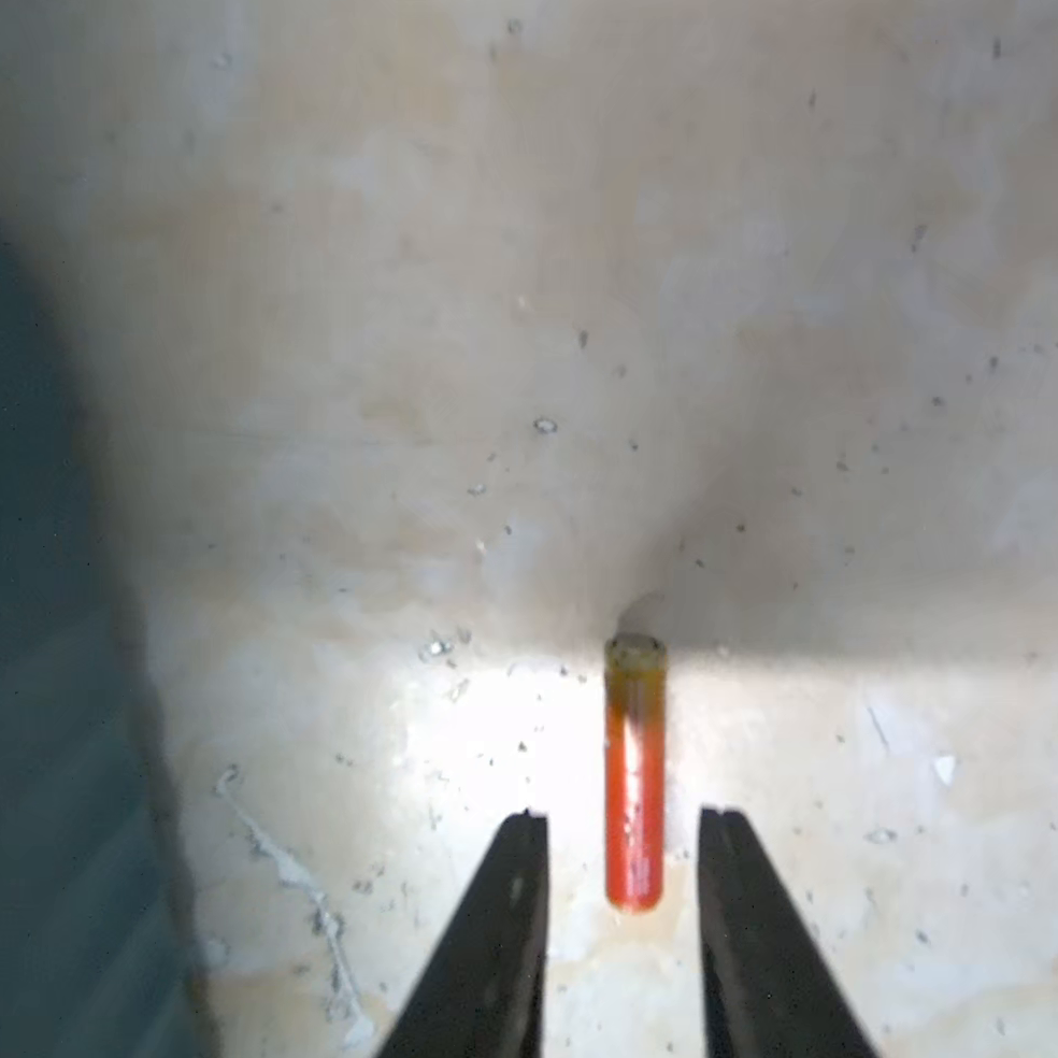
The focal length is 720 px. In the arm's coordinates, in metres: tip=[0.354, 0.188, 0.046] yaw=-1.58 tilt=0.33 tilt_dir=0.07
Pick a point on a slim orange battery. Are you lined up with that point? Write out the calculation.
Slim orange battery: at (638, 660)
Going straight down, the gripper lands at: (596, 759)
Gap right in the image ≈ 0.006 m
Gap up in the image ≈ 0.016 m
Image right, in the arm's axes = (cos(yaw), sin(yaw)) = (cos(-1.58), sin(-1.58)) = (-0.009, -1.000)
Image up, in the arm's axes = (-sin(yaw), cos(yaw)) = (1.000, -0.009)
Move = gap right × image right + gap up × image up = 0.006 × (-0.009, -1.000) + 0.016 × (1.000, -0.009) = (0.016, -0.006) m
Goal = tip + move = (0.354, 0.188) + (0.016, -0.006) = (0.370, 0.182) m
Length of the move = √(0.016² + (-0.006)²) = 0.017 m
Lined up (within 0.02 m)? 0.017 < 0.02, so yes
